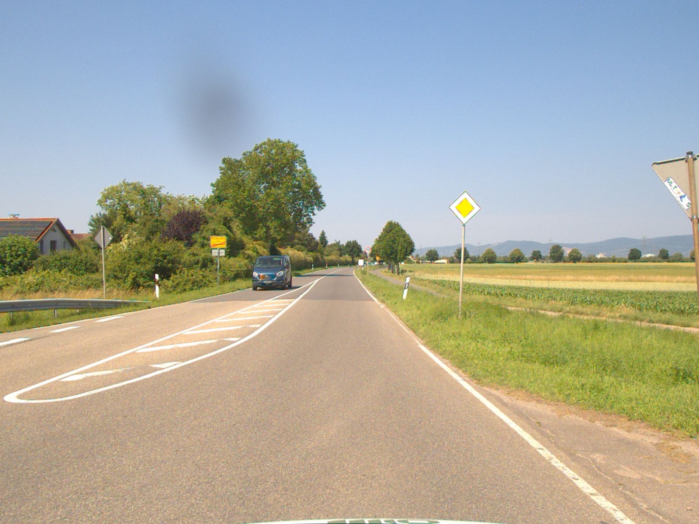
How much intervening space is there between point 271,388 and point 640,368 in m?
5.80

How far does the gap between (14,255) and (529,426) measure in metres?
57.1

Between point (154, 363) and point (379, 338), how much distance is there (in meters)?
5.28

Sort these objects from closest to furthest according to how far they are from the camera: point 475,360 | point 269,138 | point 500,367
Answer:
point 500,367 < point 475,360 < point 269,138

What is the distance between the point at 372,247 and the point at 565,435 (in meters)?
63.5

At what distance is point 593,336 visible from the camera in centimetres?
1566

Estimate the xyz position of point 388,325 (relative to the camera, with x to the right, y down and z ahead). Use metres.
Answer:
(0.96, 1.49, 17.32)

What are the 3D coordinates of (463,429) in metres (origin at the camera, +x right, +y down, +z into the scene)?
(1.05, 1.48, 6.53)

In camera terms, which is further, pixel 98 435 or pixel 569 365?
pixel 569 365

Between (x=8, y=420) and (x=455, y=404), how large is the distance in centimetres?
456

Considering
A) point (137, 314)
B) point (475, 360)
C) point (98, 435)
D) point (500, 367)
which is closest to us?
point (98, 435)

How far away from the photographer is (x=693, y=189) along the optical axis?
7885 millimetres

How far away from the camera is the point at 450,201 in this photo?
686 inches

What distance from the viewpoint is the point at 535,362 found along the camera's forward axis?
432 inches

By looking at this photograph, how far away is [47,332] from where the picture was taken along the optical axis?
1713 centimetres

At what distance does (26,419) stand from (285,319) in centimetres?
1199

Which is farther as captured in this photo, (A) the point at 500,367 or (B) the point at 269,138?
(B) the point at 269,138

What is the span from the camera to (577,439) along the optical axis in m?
6.36

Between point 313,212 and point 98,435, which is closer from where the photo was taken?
point 98,435

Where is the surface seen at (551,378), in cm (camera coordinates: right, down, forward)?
(255, 140, 891)

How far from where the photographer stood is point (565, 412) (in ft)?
24.1

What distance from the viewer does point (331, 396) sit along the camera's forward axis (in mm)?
7940

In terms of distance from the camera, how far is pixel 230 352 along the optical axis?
12.0 metres
